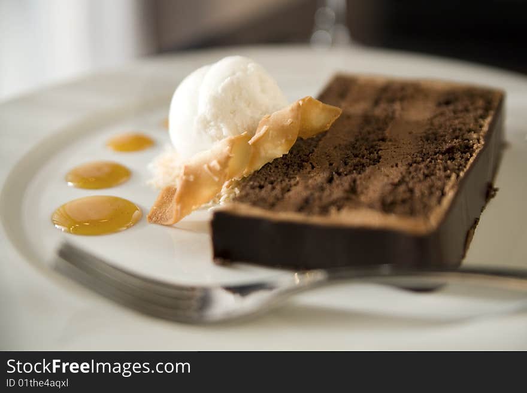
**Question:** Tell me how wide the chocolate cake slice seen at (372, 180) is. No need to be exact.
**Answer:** Around 6 centimetres.

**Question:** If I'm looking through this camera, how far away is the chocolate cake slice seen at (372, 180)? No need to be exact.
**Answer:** Around 28 centimetres.

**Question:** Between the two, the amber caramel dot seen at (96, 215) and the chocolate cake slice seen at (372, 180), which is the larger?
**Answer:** The chocolate cake slice.

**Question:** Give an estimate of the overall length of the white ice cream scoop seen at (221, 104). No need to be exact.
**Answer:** Around 4 centimetres.

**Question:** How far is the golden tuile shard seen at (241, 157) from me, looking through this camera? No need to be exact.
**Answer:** Around 29 centimetres.

